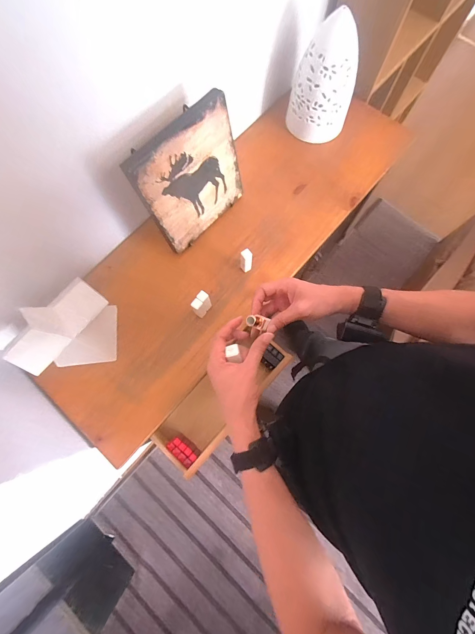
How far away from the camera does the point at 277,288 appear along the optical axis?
0.453m

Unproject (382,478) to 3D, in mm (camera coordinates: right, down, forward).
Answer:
(194, 216, 375)

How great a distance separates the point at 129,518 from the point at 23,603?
515 mm

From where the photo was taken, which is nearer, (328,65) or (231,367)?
(231,367)

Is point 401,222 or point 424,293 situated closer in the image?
point 424,293

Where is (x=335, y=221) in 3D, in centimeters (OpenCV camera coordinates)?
(27.2, -26.8, 77.9)

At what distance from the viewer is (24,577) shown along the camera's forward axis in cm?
90.0

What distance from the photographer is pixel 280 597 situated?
0.299 m

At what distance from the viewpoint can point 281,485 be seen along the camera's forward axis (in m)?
0.381

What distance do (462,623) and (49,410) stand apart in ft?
2.343

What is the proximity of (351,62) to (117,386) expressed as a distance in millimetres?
968

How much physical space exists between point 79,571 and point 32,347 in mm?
1114

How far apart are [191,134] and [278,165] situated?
32.4cm

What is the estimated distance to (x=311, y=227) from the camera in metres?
0.777

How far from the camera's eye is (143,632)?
1240mm

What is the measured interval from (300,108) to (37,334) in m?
0.873

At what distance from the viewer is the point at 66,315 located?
1.804 feet

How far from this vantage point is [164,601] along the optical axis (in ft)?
4.142

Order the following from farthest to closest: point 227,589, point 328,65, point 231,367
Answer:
point 227,589
point 328,65
point 231,367

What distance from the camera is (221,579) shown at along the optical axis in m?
1.261

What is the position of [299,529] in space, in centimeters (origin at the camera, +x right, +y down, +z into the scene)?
(7.7, 26.5, 34.8)

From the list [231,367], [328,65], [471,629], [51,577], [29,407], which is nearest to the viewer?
[471,629]

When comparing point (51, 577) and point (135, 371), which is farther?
point (51, 577)
